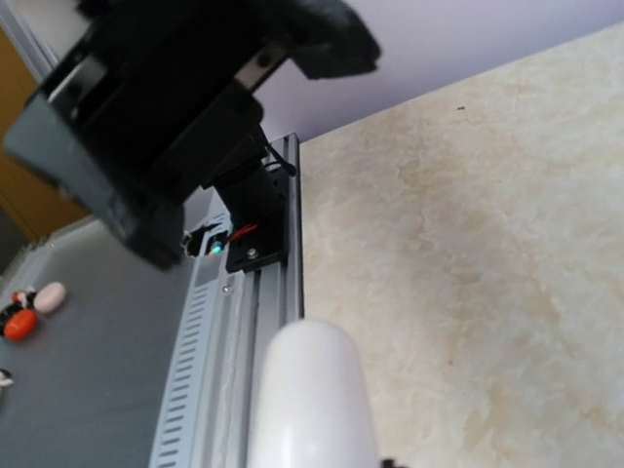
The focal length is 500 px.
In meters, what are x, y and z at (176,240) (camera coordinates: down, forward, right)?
(0.001, 0.121, -0.032)

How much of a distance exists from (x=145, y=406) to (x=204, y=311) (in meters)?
0.113

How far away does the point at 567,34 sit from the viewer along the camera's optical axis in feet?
2.255

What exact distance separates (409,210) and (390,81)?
31.7 cm

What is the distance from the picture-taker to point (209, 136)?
180mm

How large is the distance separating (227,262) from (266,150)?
0.418 feet

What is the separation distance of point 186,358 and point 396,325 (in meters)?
0.196

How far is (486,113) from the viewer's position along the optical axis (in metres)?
0.576

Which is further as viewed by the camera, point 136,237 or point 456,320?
point 456,320

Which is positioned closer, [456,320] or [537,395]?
[537,395]

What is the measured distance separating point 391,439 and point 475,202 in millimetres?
245

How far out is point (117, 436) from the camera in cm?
39.6

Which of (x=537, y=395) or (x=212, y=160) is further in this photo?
(x=537, y=395)

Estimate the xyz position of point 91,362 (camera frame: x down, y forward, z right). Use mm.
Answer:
(137, 501, -232)

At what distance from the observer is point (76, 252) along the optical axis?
0.763m

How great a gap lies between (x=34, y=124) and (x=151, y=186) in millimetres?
44

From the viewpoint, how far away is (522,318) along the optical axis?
332 millimetres

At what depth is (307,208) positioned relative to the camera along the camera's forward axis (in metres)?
0.571

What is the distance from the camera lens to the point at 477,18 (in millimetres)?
674

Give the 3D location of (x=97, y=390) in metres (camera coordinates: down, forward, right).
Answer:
(0.154, 0.457, -0.206)

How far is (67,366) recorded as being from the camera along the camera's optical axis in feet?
1.679

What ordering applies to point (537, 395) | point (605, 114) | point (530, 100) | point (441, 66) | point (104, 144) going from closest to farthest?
point (104, 144), point (537, 395), point (605, 114), point (530, 100), point (441, 66)

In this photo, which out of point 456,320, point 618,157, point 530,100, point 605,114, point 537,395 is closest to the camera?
point 537,395
